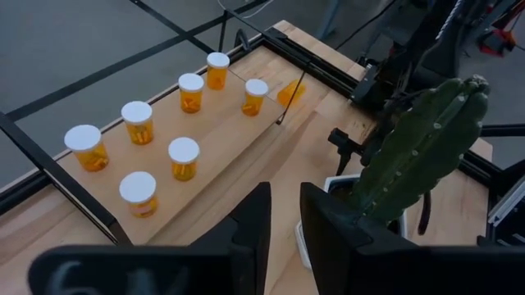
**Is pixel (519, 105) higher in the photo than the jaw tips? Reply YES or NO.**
YES

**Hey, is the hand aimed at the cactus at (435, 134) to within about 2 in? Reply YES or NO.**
NO

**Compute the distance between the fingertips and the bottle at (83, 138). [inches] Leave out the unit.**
14.6

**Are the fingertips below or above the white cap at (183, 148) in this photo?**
below

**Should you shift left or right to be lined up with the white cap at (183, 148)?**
left

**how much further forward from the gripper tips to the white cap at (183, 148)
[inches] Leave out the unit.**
10.9

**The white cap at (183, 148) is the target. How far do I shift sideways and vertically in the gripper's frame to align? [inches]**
left: 5.2, then down: 3.1

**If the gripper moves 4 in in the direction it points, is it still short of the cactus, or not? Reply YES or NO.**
YES

